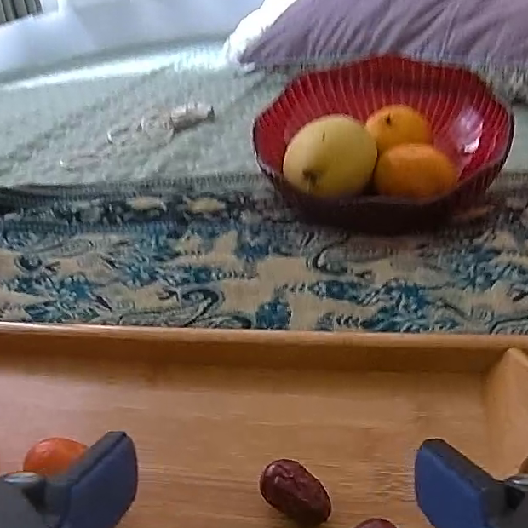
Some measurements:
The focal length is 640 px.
Q1. In a smallest-to-largest lineup, would putting the red bowl at column 472, row 127 before the pear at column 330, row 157 be a mistake?
A1. yes

Q2. If each were laid down on its own shelf, which would need the longer shelf, the red bowl at column 472, row 127 or the pear?
A2. the red bowl

